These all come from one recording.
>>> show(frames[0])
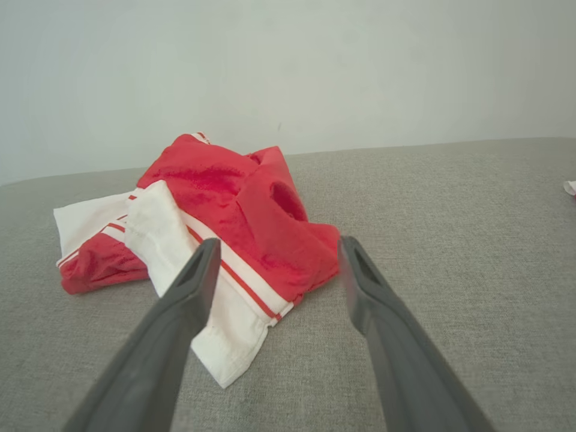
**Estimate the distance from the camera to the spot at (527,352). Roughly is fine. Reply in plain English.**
The estimated depth of the spot at (527,352) from the camera is 15 cm.

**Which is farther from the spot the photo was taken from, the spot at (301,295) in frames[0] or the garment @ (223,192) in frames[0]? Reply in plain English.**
Of the pair the spot at (301,295) in frames[0] and the garment @ (223,192) in frames[0], the one farther out is the garment @ (223,192) in frames[0].

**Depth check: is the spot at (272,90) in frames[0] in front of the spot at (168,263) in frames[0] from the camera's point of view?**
no

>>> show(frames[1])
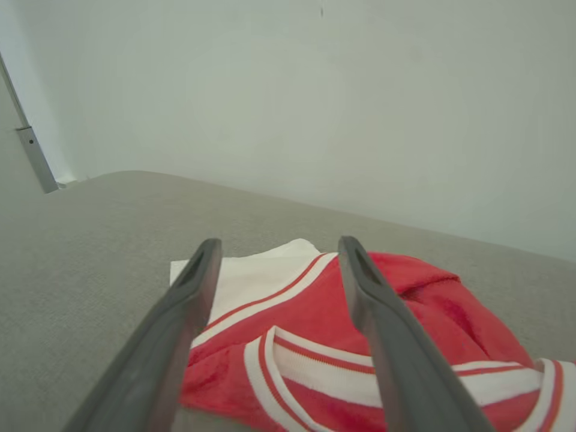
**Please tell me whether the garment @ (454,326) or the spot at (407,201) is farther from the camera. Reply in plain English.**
Between the garment @ (454,326) and the spot at (407,201), the greater distance from the camera belongs to the spot at (407,201).

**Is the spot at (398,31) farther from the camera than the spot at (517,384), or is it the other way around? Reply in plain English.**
Between the spot at (398,31) and the spot at (517,384), the one lying at greater depth is the spot at (398,31).

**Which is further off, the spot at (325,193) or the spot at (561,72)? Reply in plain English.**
Between the spot at (325,193) and the spot at (561,72), the one lying at greater depth is the spot at (325,193).

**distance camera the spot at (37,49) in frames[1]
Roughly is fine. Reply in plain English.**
The estimated depth of the spot at (37,49) in frames[1] from the camera is 90 cm.

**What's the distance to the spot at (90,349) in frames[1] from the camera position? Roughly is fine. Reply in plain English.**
The z-distance from the camera to the spot at (90,349) in frames[1] is 20 cm.

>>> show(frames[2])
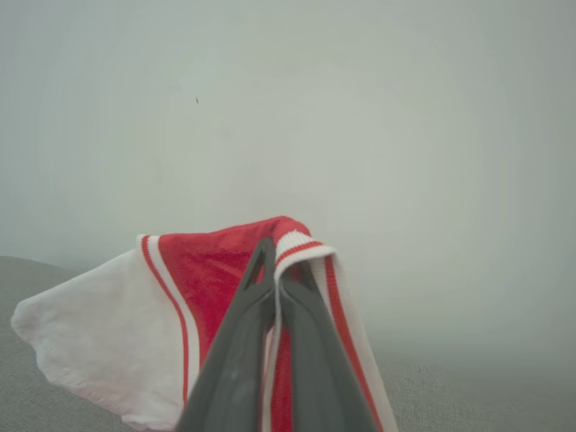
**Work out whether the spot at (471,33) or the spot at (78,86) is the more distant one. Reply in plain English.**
Looking at the spot at (471,33) and the spot at (78,86), the one further back is the spot at (78,86).

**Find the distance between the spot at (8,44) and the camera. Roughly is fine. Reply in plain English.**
The camera is separated from the spot at (8,44) by 56 cm.

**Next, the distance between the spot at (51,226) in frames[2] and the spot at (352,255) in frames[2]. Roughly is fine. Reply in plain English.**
The spot at (51,226) in frames[2] and the spot at (352,255) in frames[2] are 71 cm apart.

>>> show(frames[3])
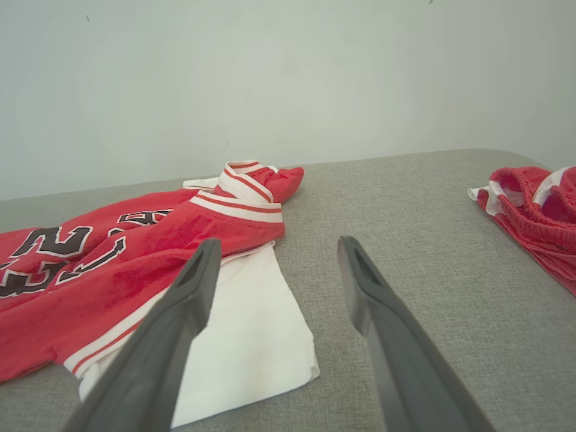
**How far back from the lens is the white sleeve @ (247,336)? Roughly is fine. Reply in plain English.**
From the viewpoint of this photo, the white sleeve @ (247,336) is 19 cm away.

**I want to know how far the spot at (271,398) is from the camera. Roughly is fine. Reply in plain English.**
From the lens, the spot at (271,398) is about 16 cm away.

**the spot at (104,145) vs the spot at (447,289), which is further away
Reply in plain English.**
In terms of distance to the camera, between the spot at (104,145) and the spot at (447,289) the larger belongs to the spot at (104,145).

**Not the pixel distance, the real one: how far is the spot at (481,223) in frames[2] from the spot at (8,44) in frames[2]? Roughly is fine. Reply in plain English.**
In the real scene, the spot at (481,223) in frames[2] and the spot at (8,44) in frames[2] are separated by 88 cm, point to point.

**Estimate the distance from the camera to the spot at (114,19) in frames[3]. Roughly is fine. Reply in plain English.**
The distance between the lens and the spot at (114,19) in frames[3] is 53 cm.

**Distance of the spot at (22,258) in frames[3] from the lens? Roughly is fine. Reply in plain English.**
The camera depth at the spot at (22,258) in frames[3] is 25 cm.

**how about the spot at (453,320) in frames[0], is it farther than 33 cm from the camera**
no

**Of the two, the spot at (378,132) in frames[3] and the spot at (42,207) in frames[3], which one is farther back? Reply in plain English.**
Between the spot at (378,132) in frames[3] and the spot at (42,207) in frames[3], the one lying at greater depth is the spot at (378,132) in frames[3].

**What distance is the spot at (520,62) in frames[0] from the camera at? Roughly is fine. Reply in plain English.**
Measured from the camera, the spot at (520,62) in frames[0] is 49 cm away.

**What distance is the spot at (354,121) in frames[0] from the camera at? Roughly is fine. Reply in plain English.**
The camera's distance to the spot at (354,121) in frames[0] comes out to 57 cm.

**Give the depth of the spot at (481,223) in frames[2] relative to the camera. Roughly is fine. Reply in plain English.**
The camera depth at the spot at (481,223) in frames[2] is 38 cm.

